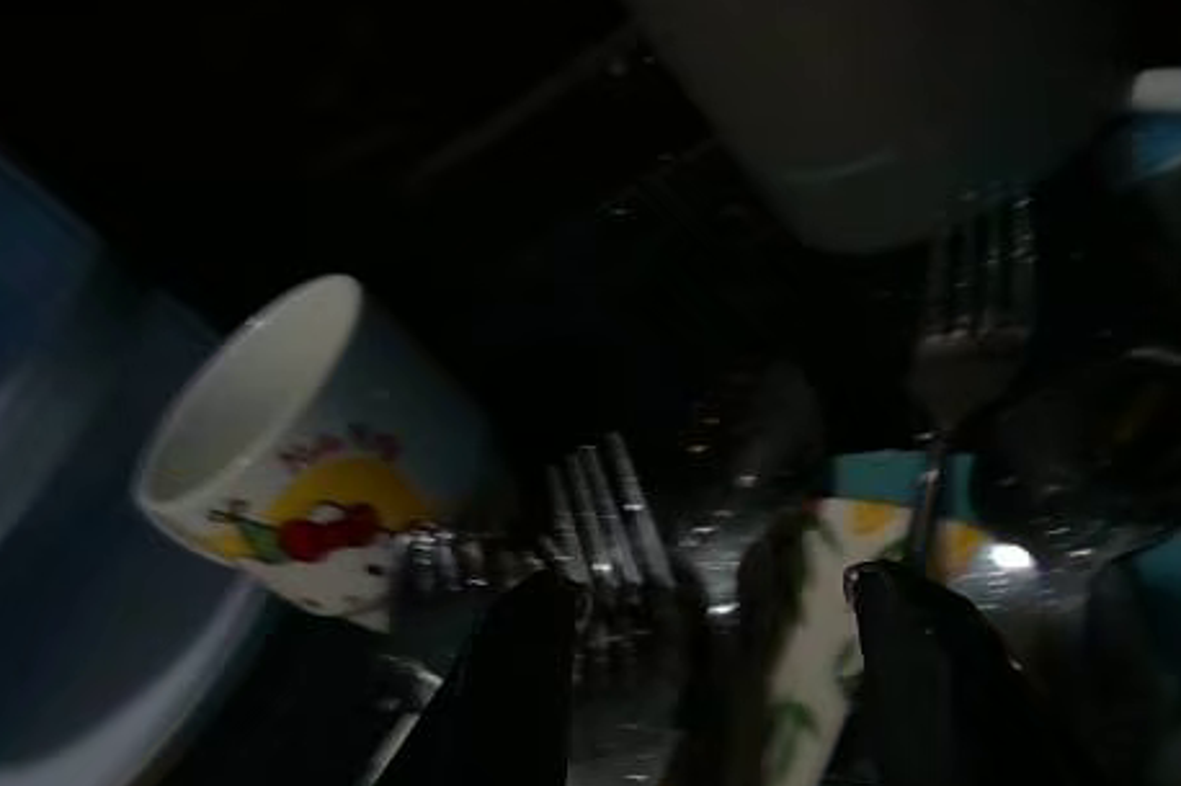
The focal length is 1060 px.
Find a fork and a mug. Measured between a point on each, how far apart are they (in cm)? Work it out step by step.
Fork: at (983, 261), depth: about 25.6 cm
Mug: at (318, 441), depth: about 26.7 cm
Gap across the image: about 17.0 cm
Depth gap = 26.7 - 25.6 = 1.1 cm
Straight-line distance = sqrt(gap across the image^2 + depth gap^2) = sqrt(17.0^2 + 1.1^2) = 17.0 cm
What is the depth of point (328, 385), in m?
0.27
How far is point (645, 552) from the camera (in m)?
0.22
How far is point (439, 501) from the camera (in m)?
0.28
